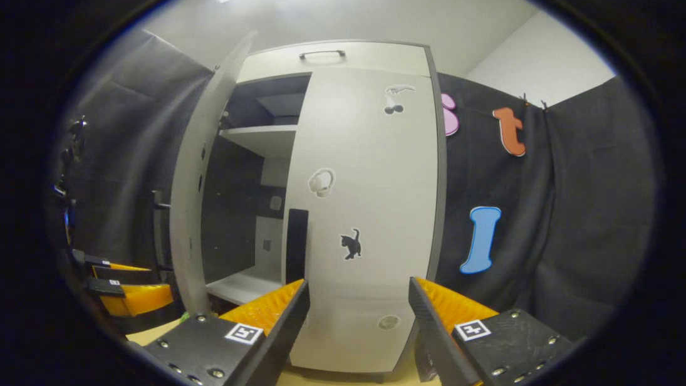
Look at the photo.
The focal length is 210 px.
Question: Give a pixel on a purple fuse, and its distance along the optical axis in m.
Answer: Can't see any purple fuse.

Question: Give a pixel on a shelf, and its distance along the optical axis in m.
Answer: (x=262, y=140), 0.503 meters

